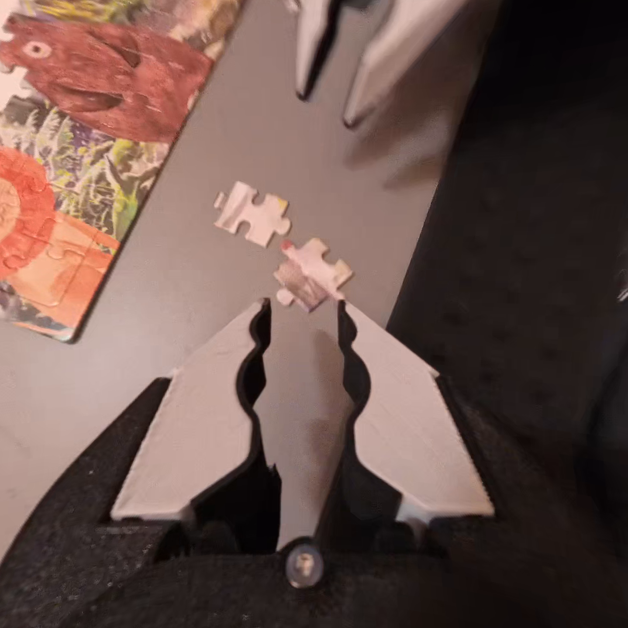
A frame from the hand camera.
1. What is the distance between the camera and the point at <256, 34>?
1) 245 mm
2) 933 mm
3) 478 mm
1)
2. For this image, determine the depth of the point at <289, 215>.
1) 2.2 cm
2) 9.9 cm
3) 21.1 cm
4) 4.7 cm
3)
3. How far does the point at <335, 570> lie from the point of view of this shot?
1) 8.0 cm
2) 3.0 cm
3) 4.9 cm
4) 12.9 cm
3)
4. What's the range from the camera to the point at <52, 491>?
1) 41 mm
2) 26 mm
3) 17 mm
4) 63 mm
4)
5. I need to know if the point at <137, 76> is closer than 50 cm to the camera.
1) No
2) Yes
2)
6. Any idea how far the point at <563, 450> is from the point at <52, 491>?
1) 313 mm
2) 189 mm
2)
